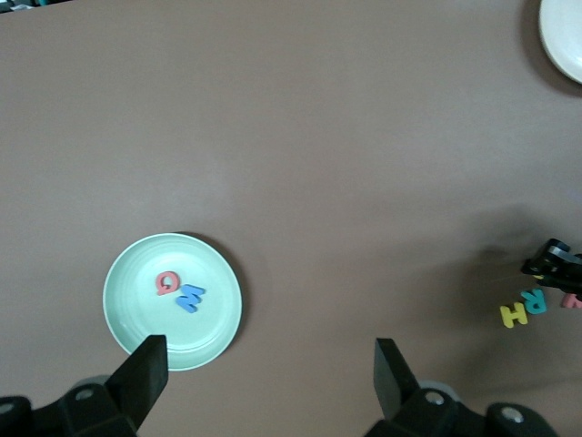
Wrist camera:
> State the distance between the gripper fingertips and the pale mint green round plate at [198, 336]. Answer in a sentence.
The pale mint green round plate at [198, 336] is located 39.1 centimetres from the end effector's fingertips.
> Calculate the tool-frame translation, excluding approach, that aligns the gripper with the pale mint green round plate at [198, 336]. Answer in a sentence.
Aligning the claw with the pale mint green round plate at [198, 336] in the gripper's frame takes 13.0 centimetres left and 13.6 centimetres down.
